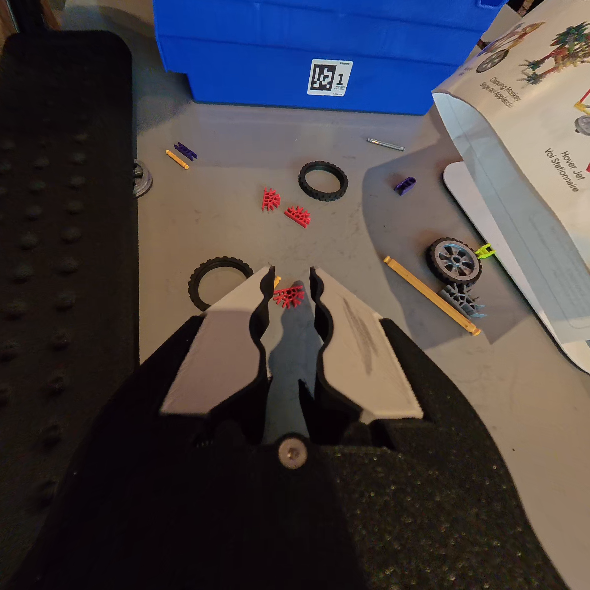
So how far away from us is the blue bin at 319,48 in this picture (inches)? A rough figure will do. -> 9in.
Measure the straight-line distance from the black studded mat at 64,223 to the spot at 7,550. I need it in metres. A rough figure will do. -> 0.16m.
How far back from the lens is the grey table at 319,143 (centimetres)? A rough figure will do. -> 25cm.
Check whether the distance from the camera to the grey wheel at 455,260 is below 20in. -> Yes.
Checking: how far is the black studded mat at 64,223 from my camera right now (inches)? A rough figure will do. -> 6in.
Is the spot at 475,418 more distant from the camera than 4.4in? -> No.
